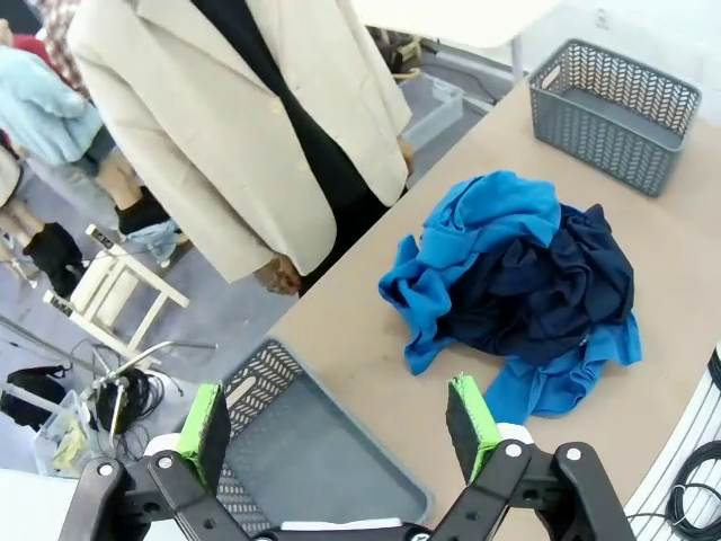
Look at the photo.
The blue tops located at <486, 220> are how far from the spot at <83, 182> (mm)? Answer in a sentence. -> The distance is about 2401mm.
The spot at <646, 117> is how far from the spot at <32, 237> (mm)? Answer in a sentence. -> The distance is about 3054mm.
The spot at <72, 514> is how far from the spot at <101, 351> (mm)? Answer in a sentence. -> The distance is about 2328mm.
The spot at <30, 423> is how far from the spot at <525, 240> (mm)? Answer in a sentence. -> The distance is about 2504mm.
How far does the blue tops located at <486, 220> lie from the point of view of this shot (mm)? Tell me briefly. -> Depth: 488mm.
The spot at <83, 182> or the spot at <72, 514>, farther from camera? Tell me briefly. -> The spot at <83, 182>.
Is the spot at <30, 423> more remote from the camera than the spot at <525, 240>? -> Yes.
